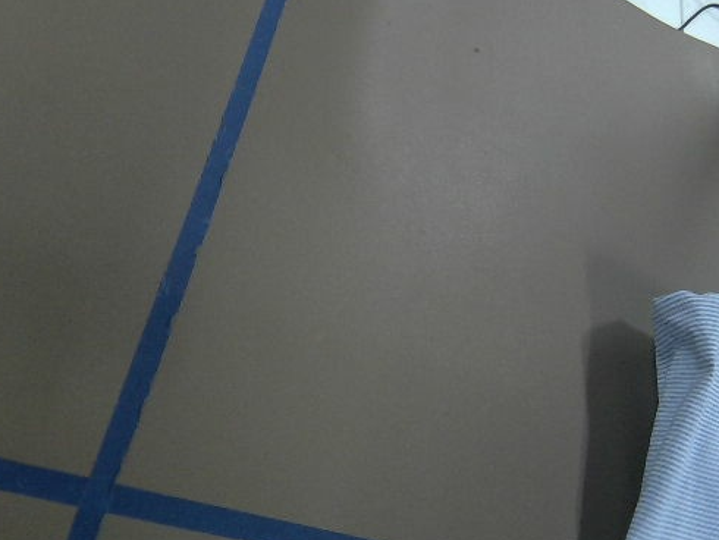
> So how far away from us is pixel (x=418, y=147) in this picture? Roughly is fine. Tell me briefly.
Its depth is about 36 cm.
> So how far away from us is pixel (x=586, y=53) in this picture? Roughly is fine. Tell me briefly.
Its depth is about 45 cm.
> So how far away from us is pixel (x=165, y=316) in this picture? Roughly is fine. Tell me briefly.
Its depth is about 28 cm.
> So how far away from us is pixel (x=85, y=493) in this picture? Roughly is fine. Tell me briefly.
Its depth is about 25 cm.
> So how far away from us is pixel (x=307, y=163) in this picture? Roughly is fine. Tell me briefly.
Its depth is about 33 cm.
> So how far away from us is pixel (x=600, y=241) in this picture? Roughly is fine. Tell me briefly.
Its depth is about 39 cm.
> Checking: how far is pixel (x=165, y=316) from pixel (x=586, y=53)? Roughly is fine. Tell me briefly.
About 33 cm.
